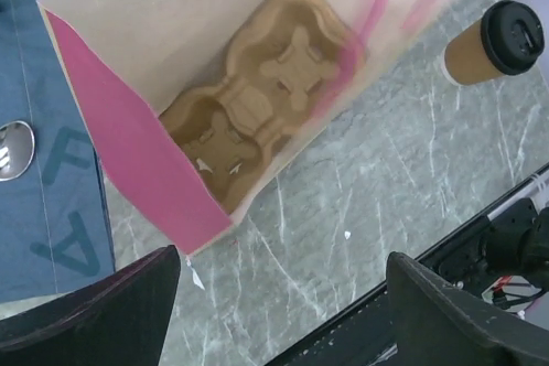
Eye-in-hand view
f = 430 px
Along the direction of approach, how far does the brown cup carrier at column 229, row 125 lie ahead of the tips? Tell me briefly.
=> Approx. 21.9 cm.
How far do the fingertips need to slide left or right to match up with the brown cup carrier at column 229, row 125? Tell me briefly.
=> Probably 5.8 cm left.
What is the depth gap between the gripper fingertips and the spoon at column 9, row 147, along the approach direction only? Tell me briefly.
=> Around 18.6 cm to go.
Looking at the image, is the spoon at column 9, row 147 situated on the gripper's left or right? Answer in a sentence.
=> For the spoon at column 9, row 147, it's left.
